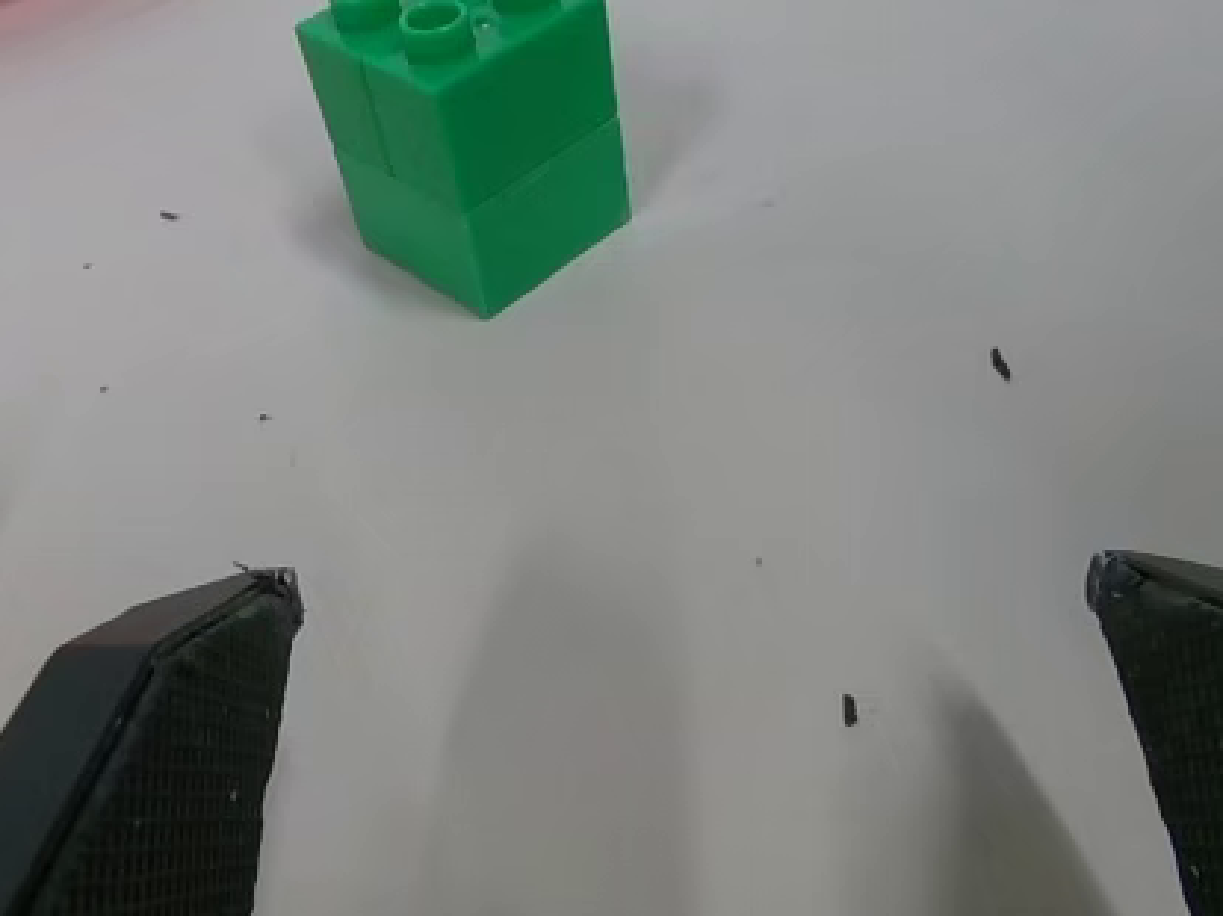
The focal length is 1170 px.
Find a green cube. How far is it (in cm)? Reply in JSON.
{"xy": [465, 107], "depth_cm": 14.9}
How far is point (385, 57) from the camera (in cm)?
15.2
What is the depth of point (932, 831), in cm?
11.3
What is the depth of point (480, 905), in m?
0.115
